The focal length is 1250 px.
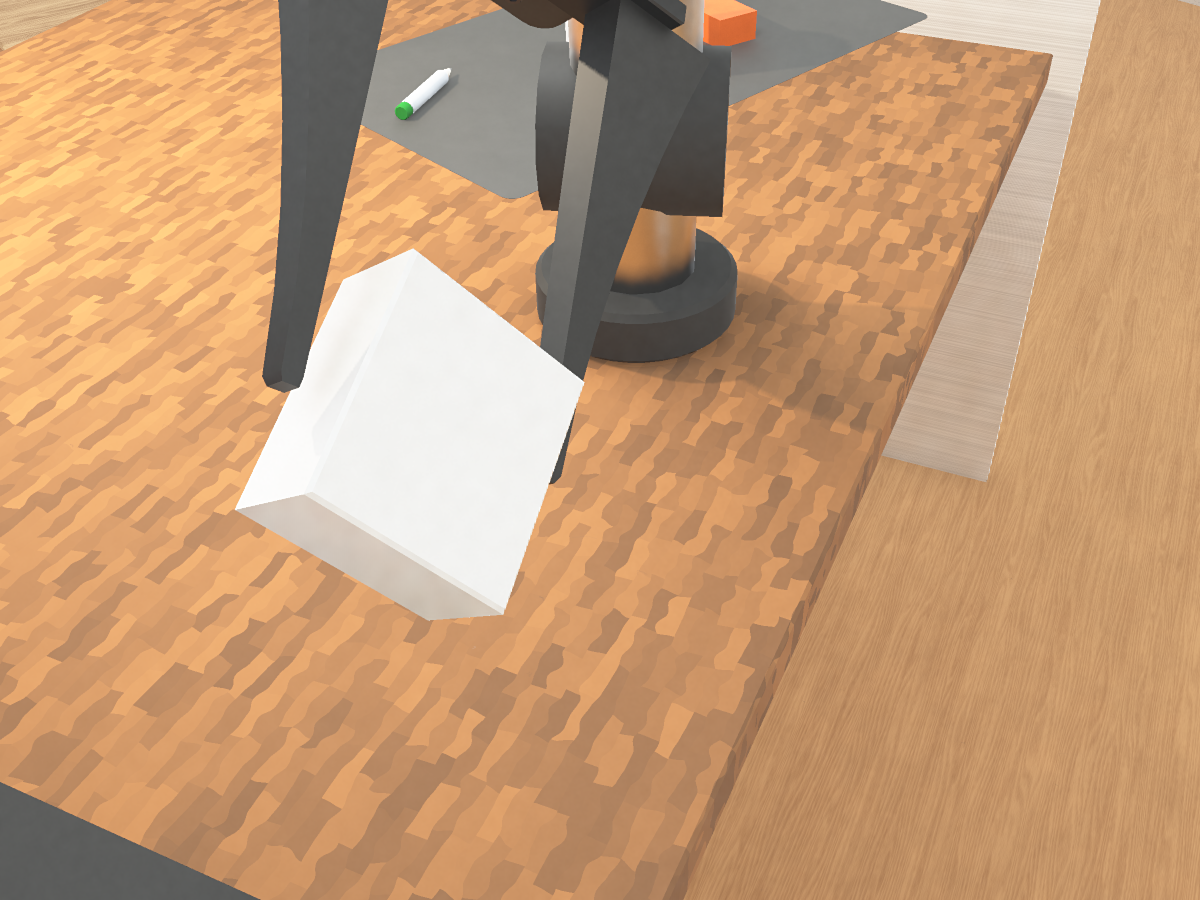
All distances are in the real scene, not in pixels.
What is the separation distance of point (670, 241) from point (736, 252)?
0.134 metres

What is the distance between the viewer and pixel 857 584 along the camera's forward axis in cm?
170.4

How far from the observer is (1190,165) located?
265.8 cm

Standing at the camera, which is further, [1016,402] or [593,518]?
[1016,402]

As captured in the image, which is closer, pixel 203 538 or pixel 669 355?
pixel 203 538

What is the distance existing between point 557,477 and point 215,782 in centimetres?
34.2

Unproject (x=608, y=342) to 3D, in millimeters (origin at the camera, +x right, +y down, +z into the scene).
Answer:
(5, -65, 757)

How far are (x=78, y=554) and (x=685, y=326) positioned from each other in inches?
14.26

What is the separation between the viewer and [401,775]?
53.3cm

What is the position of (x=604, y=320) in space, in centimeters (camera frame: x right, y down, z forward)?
(0.3, -7.8, 74.9)

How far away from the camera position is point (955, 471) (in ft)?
6.160

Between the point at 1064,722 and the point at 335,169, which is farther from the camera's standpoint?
the point at 1064,722

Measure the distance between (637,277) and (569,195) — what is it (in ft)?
1.575

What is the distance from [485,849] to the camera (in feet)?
1.655

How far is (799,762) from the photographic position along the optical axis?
4.844ft

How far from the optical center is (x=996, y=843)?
4.553 ft

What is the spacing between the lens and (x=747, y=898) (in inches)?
52.76
